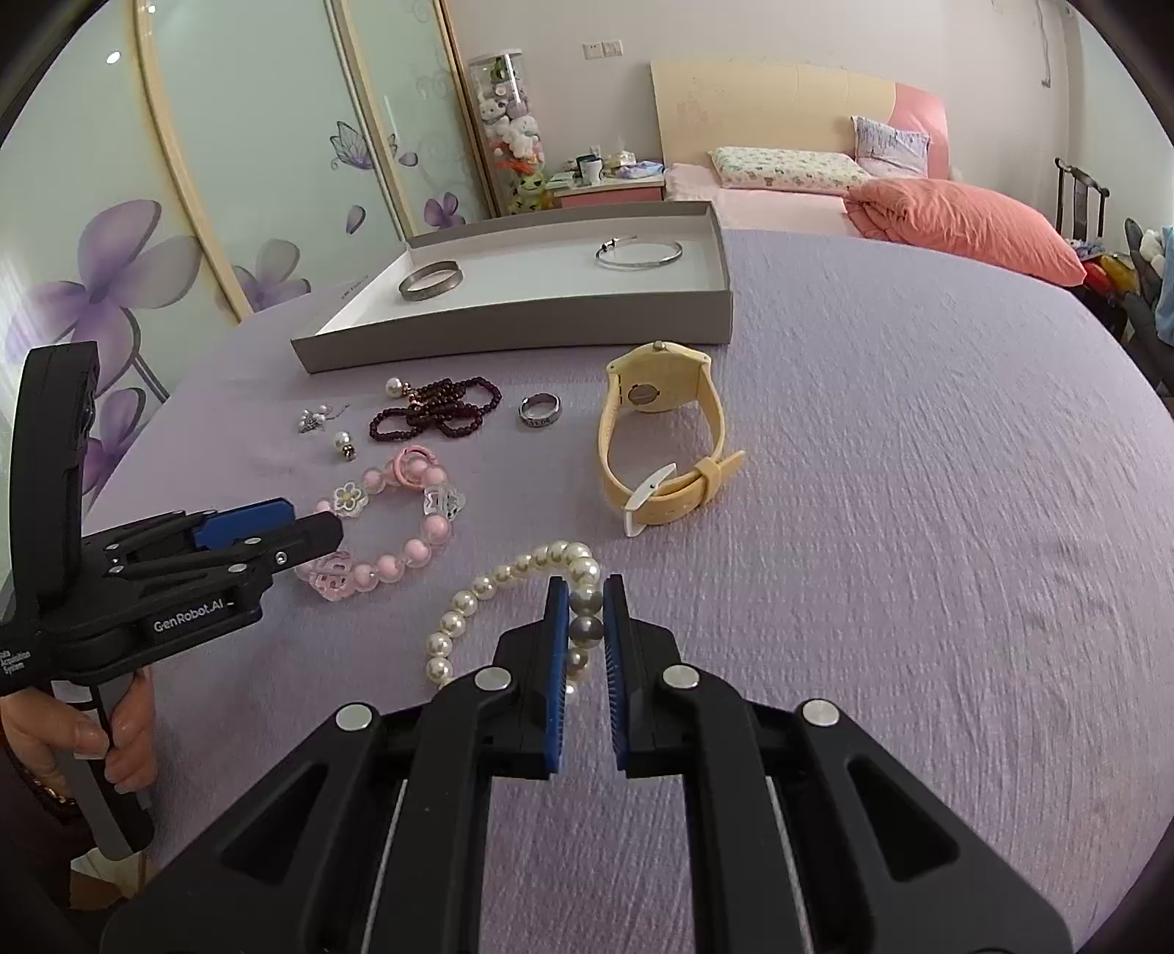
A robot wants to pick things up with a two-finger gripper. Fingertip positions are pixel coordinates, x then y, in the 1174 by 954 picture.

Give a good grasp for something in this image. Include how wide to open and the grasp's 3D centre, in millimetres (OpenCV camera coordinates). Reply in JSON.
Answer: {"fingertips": [[575, 464], [748, 434]], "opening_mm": 74, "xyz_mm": [32, -11, 184]}

